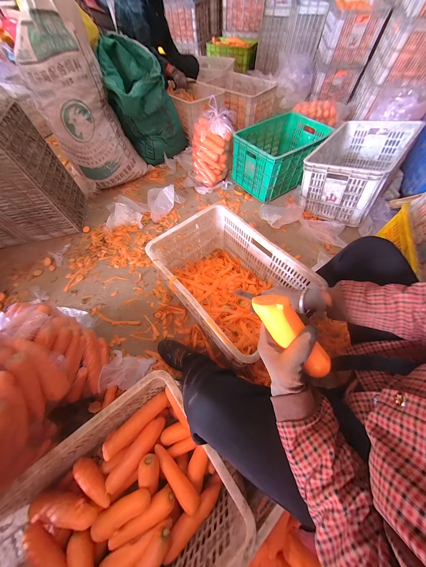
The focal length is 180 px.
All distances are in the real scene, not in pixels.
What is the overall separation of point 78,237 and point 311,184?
1.279 m

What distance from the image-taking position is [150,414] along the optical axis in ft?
1.846

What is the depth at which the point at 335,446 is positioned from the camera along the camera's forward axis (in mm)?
254

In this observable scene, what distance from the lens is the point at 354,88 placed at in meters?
1.579

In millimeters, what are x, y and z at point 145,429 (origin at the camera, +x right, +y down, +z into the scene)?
(-198, 429, 539)

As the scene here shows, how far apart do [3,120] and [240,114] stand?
4.617ft

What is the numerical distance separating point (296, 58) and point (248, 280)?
2433 mm

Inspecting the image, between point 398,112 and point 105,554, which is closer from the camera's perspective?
point 105,554

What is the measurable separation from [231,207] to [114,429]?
1131 millimetres

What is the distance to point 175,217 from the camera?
1090 millimetres

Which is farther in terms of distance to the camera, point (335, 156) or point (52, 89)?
point (335, 156)

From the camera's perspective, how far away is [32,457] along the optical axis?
0.447m

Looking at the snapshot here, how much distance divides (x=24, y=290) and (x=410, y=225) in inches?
64.21

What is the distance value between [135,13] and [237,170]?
118.4cm

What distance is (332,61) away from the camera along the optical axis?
4.808 feet

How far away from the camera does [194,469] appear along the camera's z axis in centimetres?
51.4

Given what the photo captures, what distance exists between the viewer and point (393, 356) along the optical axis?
0.353 metres

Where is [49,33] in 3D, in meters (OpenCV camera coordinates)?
(-0.670, -1.024, 0.752)

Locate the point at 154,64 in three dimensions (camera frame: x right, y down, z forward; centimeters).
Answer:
(-33.0, -124.0, 103.6)

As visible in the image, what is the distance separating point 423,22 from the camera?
103.4 cm

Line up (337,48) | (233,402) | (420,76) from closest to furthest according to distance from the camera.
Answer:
(233,402) < (420,76) < (337,48)

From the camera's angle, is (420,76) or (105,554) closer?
(105,554)

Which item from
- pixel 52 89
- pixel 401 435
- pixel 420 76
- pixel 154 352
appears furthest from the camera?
pixel 420 76
